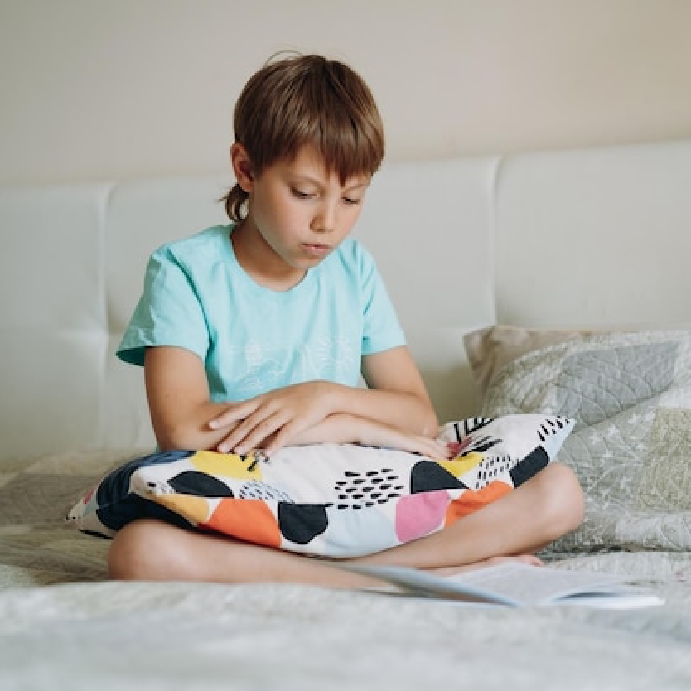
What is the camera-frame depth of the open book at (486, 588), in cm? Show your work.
Edges: (347, 566), (663, 602)
Real size across the line of sight ≈ 26.5 cm
Size in the image = √((663 − 347)² + (602 − 566)²) = 318 px
Focal length ≈ 1210 px
Distance from the camera = focal length × real size / size in the image = 1210 × 26.5 / 318 = 100.8 cm
